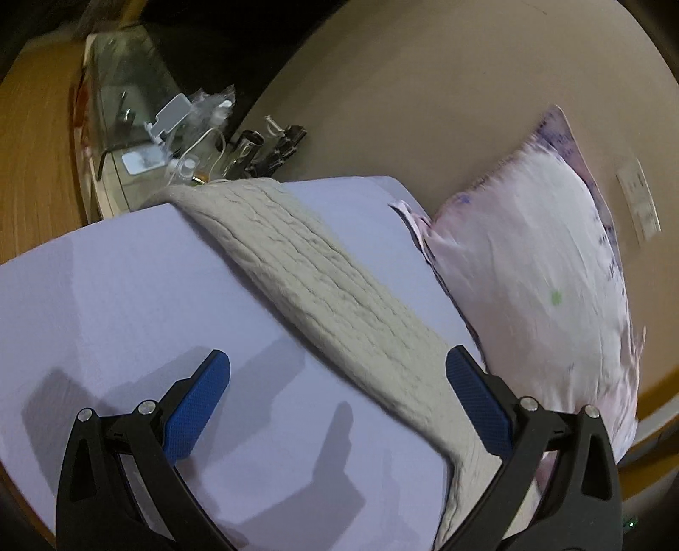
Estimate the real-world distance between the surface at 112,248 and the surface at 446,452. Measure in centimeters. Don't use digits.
twenty-nine centimetres
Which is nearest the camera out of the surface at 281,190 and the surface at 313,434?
the surface at 313,434
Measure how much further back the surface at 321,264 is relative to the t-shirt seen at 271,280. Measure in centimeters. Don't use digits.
not in view
